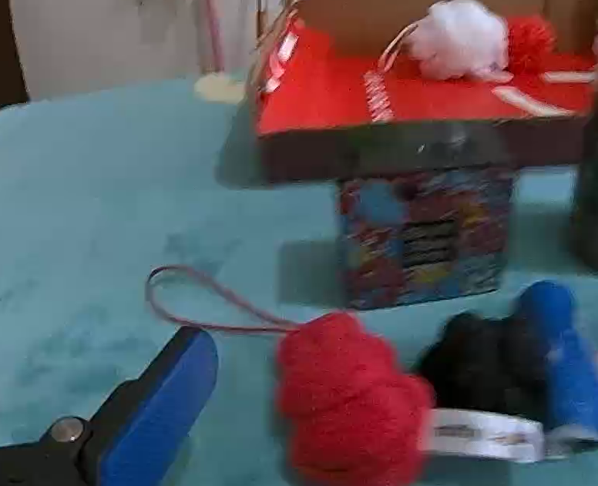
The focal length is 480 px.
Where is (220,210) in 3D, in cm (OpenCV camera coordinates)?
(-4.7, -1.8, 27.7)

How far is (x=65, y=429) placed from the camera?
76 mm

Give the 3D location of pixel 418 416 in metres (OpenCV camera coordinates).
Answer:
(0.032, 0.050, 0.126)

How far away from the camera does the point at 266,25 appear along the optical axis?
3.786 ft

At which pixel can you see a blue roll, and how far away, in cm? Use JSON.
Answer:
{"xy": [567, 369], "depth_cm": 13.9}

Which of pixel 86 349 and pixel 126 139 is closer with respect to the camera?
pixel 86 349

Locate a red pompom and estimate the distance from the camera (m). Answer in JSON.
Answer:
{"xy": [347, 411], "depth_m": 0.128}

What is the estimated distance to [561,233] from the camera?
219 millimetres

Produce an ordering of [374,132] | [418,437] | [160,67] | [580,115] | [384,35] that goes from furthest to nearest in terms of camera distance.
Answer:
[160,67] → [384,35] → [580,115] → [374,132] → [418,437]

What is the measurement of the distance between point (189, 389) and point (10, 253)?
236 millimetres

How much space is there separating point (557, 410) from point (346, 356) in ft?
0.23

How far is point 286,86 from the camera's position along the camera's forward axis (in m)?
0.34

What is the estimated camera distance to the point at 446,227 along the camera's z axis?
6.87 inches

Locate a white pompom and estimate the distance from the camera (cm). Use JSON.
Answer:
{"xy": [459, 38], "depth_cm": 36.4}

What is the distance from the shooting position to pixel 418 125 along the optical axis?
0.19 meters

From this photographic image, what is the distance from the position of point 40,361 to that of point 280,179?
174 mm

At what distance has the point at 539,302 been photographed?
16.9 centimetres

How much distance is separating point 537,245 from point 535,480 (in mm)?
128

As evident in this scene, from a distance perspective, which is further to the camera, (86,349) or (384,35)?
(384,35)

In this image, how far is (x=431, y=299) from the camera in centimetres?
19.8

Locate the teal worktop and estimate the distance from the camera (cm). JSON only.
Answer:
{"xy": [62, 215], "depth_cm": 29.8}
